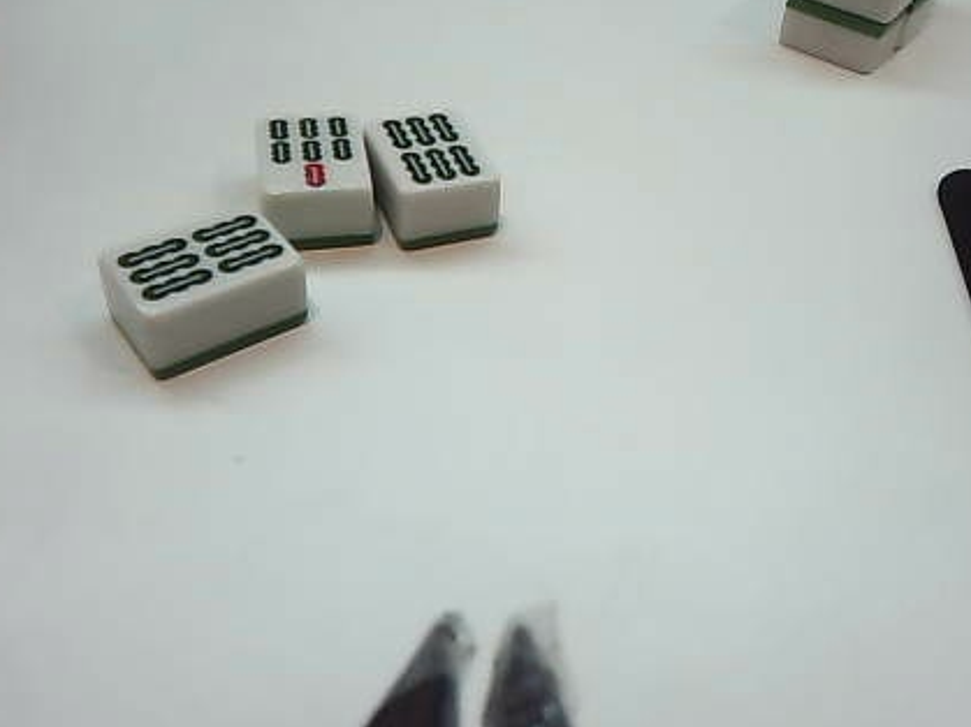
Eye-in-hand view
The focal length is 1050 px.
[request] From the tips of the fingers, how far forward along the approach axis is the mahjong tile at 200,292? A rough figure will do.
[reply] 7 inches
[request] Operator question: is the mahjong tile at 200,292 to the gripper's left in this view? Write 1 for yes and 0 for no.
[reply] 1
